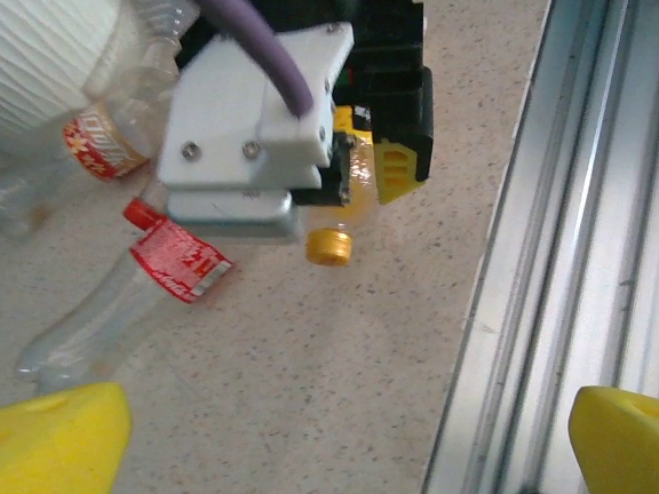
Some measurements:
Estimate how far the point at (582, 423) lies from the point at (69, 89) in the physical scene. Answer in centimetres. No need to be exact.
47 centimetres.
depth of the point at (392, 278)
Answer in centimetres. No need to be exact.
32 centimetres.
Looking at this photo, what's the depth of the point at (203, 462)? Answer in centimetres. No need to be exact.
32 centimetres.
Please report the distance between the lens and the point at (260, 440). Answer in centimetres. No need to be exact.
31 centimetres.
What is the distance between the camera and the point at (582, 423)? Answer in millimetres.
87 millimetres.
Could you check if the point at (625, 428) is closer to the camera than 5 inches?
Yep.
